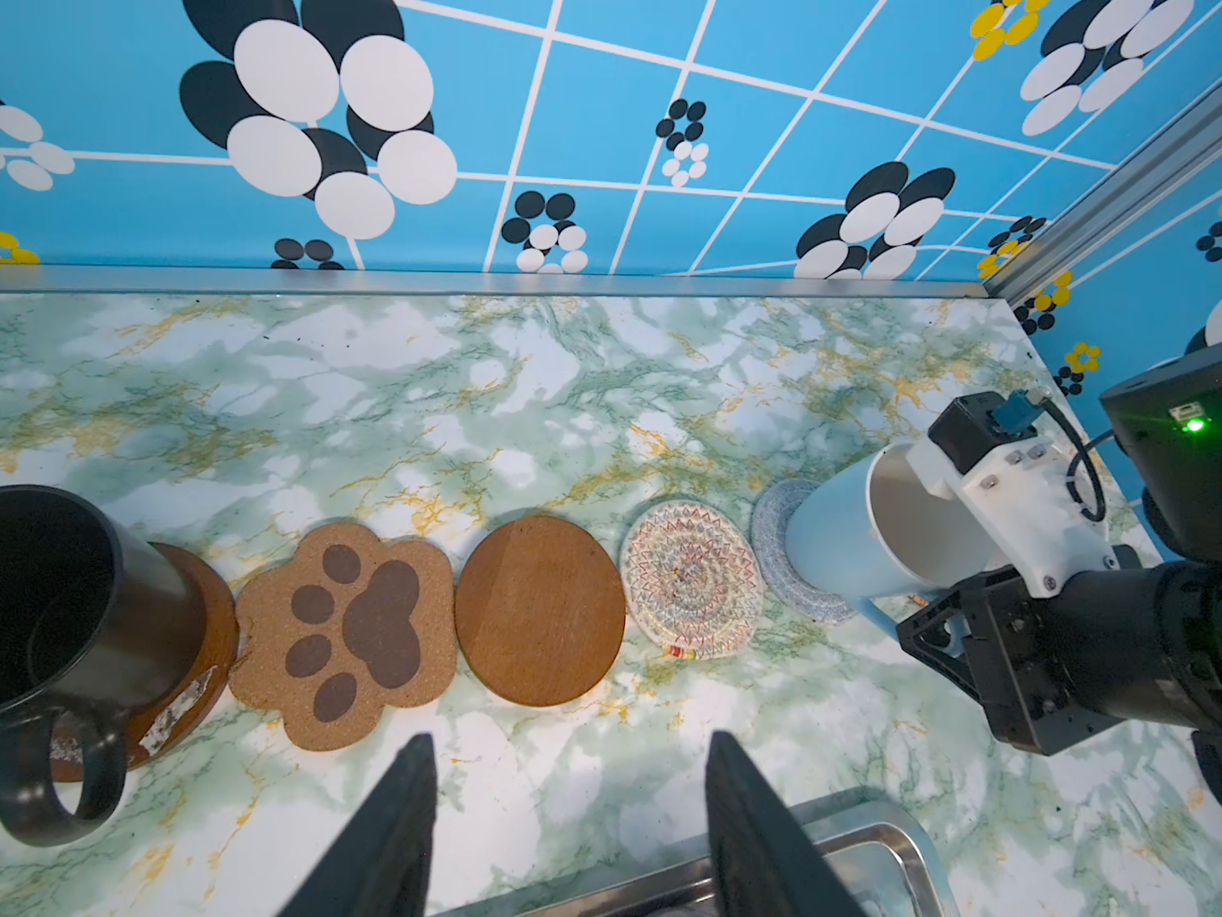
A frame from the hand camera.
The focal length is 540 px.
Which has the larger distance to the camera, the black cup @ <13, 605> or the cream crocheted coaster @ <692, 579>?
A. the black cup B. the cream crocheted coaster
B. the cream crocheted coaster
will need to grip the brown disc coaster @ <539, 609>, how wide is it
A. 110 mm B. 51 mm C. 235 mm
A. 110 mm
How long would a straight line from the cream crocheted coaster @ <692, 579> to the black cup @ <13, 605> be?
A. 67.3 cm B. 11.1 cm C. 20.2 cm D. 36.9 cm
D. 36.9 cm
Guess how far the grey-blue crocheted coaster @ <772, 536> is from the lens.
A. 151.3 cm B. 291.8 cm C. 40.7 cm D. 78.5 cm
C. 40.7 cm
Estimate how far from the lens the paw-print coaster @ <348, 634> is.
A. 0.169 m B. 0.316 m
B. 0.316 m
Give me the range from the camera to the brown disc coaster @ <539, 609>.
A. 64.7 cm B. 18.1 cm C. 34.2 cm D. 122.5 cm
C. 34.2 cm
